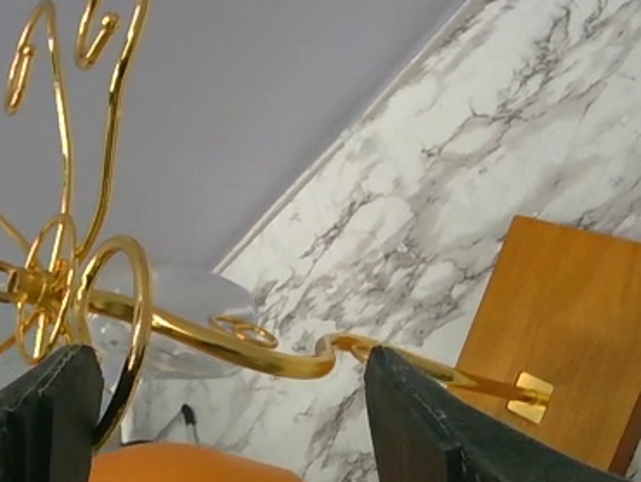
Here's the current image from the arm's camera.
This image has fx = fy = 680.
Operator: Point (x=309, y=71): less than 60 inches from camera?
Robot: yep
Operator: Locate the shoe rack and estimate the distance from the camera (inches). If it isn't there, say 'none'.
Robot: none
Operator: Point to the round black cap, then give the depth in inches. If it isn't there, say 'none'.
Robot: none
